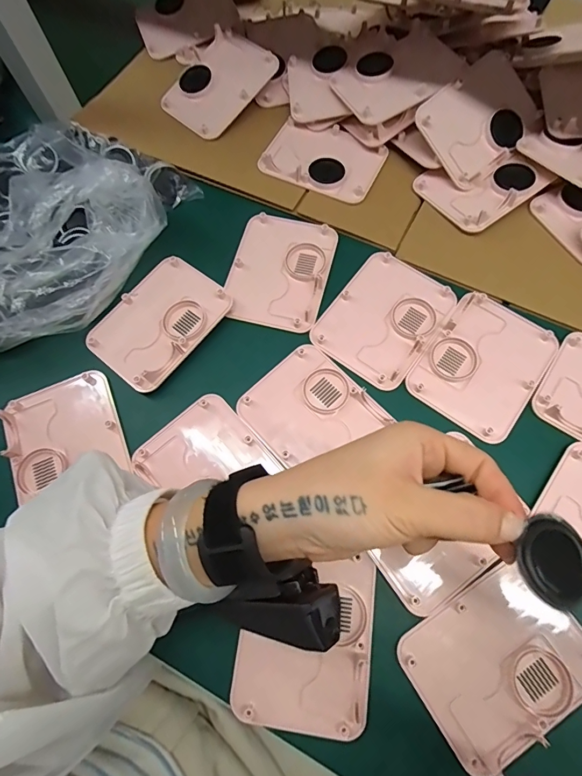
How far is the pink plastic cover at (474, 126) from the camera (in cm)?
42.8
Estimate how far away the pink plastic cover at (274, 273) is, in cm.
41.7
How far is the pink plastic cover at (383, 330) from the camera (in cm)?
39.4
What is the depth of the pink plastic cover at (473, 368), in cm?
37.3
